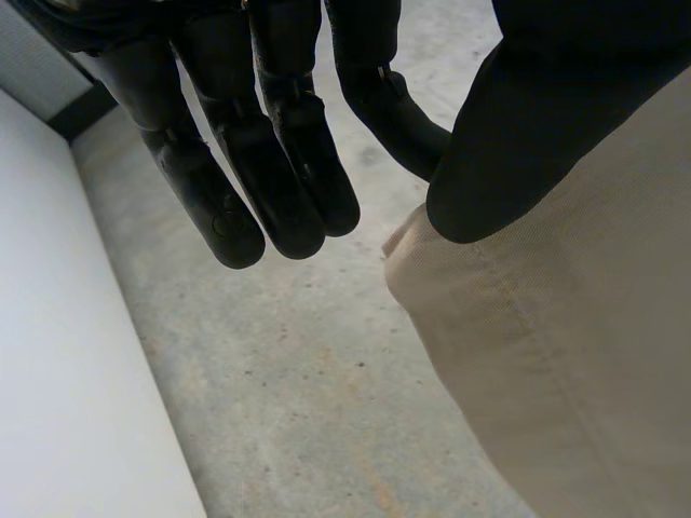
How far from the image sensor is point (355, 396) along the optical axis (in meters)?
0.570

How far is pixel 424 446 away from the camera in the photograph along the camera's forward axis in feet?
1.696

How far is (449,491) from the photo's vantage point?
1.614 ft

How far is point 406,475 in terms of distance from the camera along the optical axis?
1.688ft

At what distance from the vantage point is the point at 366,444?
54.4cm

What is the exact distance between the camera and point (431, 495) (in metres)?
0.497

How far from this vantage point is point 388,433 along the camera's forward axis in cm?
53.8
